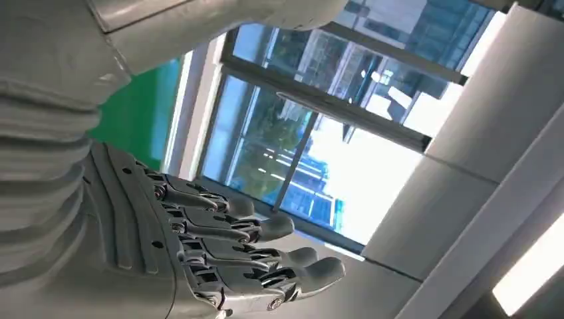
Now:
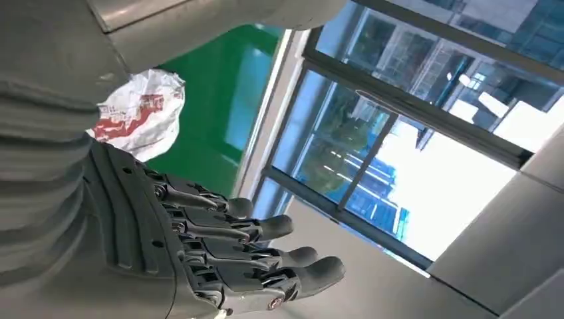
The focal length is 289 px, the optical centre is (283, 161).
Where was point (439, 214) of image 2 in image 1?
[366, 201]
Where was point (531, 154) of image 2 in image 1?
[430, 138]
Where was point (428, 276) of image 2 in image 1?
[363, 259]
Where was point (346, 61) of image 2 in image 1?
[266, 65]
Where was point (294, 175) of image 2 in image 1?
[229, 182]
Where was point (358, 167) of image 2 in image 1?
[289, 165]
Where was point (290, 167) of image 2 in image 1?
[222, 174]
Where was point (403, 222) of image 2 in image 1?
[339, 212]
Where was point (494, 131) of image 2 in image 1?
[404, 121]
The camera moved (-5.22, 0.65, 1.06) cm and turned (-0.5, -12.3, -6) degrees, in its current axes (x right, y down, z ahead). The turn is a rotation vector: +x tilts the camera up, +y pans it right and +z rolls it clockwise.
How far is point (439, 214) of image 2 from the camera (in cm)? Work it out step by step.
Same point in image 1: (366, 201)
Lens distortion: small
With the camera's turn undone = (366, 201) rotated by (0.5, 12.3, 6) degrees = (433, 215)
Parallax in x = 433 - 439 = -6 px, too small to triangulate
Depth by eye ~ 286.4 cm
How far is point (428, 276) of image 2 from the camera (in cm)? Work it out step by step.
Same point in image 1: (363, 259)
Lens distortion: small
With the camera's turn undone = (363, 259) rotated by (0.5, 12.3, 6) degrees = (423, 276)
Parallax in x = 423 - 428 = -5 px, too small to triangulate
Depth by eye ~ 292.1 cm
